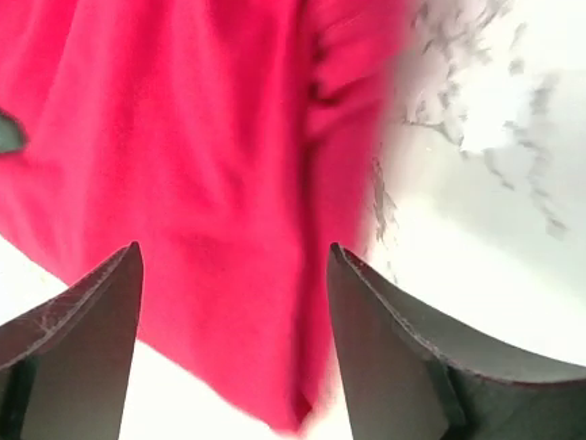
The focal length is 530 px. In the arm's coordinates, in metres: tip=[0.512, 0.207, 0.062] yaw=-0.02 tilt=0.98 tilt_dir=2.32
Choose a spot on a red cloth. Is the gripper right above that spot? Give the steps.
Red cloth: pixel (186, 26)
Going straight down, the gripper lands at: (327, 226)
Offset right in the image ~ -0.053 m
Offset up in the image ~ 0.067 m
Image right, in the arm's axes = (cos(yaw), sin(yaw)) = (cos(-0.02), sin(-0.02)) = (1.000, -0.020)
Image up, in the arm's axes = (-sin(yaw), cos(yaw)) = (0.020, 1.000)
Move = offset right * image right + offset up * image up = -0.053 * (1.000, -0.020) + 0.067 * (0.020, 1.000) = (-0.052, 0.068) m
New position = tip + move = (0.512, 0.207) + (-0.052, 0.068) = (0.460, 0.275) m
Length of the move = sqrt((-0.052)**2 + 0.068**2) = 0.086 m
Lined up (within 0.02 m)? 0.086 >= 0.02, so no
